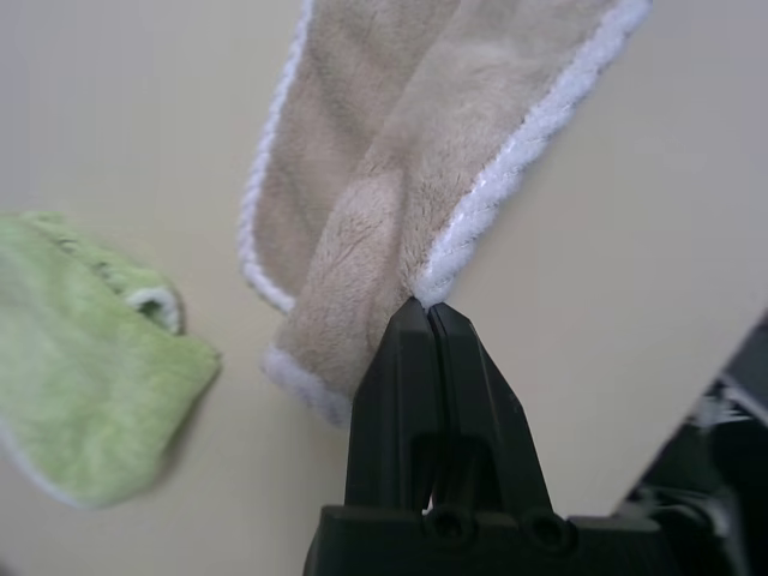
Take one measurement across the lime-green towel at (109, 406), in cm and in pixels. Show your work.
Actual size ≈ 13.8 cm
Opposite edges: (109, 251), (109, 503)
Apparent size = 503 − 251 = 252 px
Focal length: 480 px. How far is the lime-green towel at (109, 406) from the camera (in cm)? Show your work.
Distance from the camera = focal length × actual size ÷ apparent size = 480 × 13.8 ÷ 252 = 26.3 cm
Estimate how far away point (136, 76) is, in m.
0.246
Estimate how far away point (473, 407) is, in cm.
8.5
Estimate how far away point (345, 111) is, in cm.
20.9
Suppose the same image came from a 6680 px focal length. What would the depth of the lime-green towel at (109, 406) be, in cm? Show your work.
Distance from the camera = focal length × actual size ÷ apparent size = 6680 × 13.8 ÷ 252 = 365.8 cm
